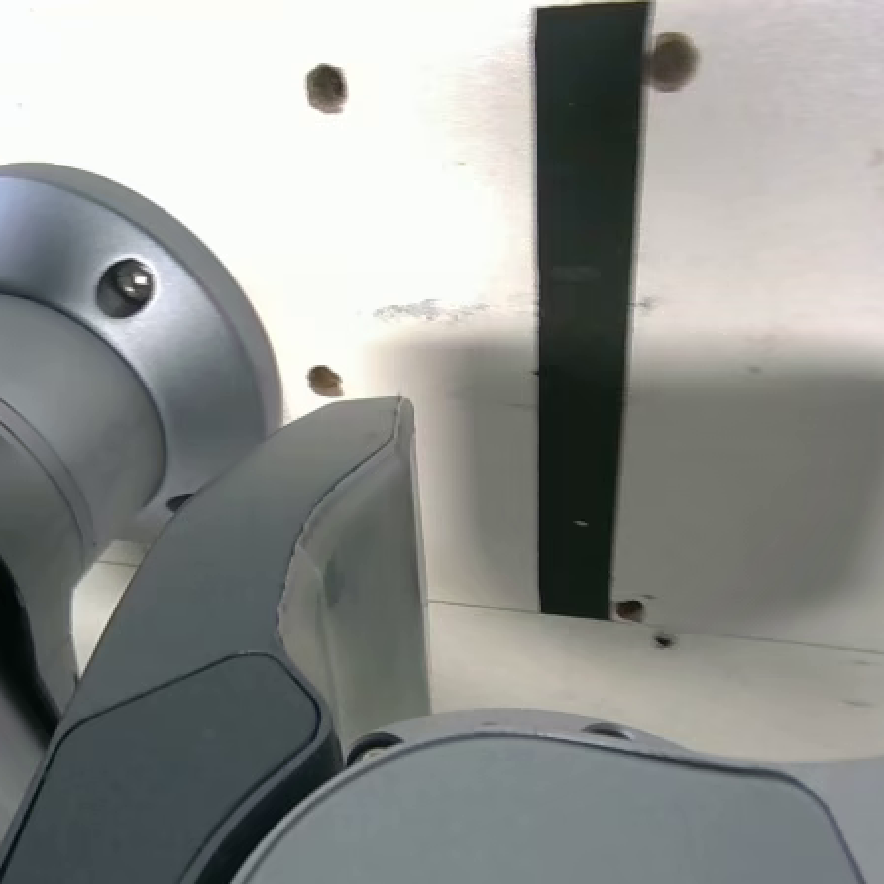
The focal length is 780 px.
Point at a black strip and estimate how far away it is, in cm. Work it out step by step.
Position in the image: (587, 298)
Opposite edges: (538, 310), (631, 310)
Apparent size = 631 - 538 = 93 px
True size: about 1.9 cm
Distance = focal length * true size / apparent size = 780 * 1.9 / 93 = 15.9 cm
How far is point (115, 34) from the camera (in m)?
0.155
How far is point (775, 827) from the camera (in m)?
0.053
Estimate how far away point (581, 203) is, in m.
0.152
